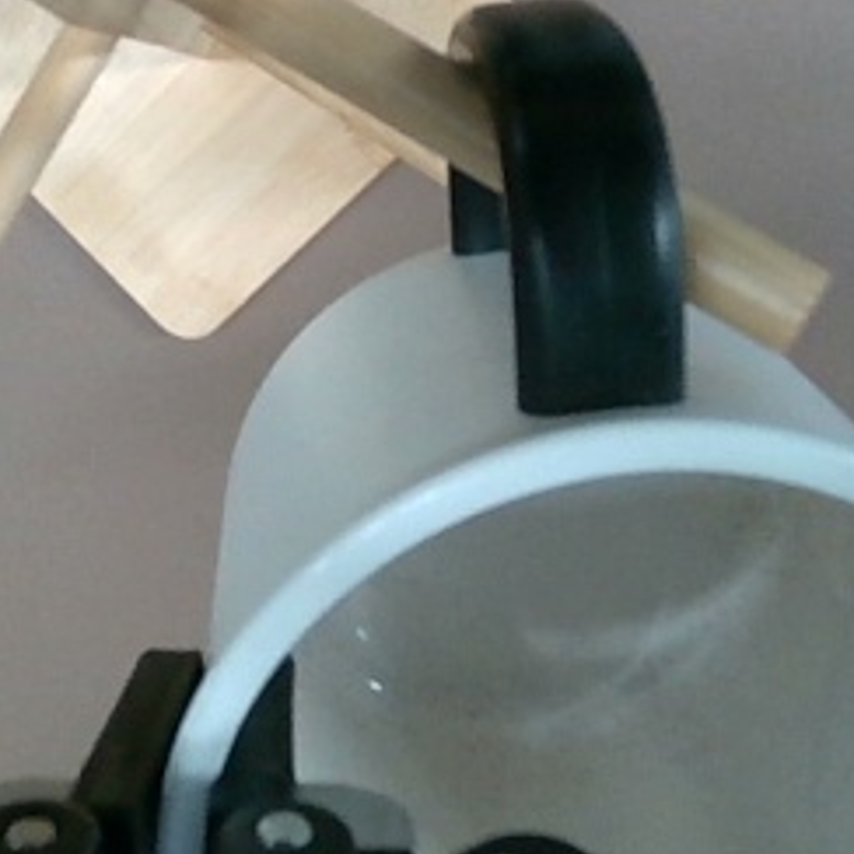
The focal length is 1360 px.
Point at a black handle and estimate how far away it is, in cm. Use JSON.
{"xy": [589, 215], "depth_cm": 12.3}
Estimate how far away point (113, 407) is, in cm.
47.9
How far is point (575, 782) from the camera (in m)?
0.202
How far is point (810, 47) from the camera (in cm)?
46.9
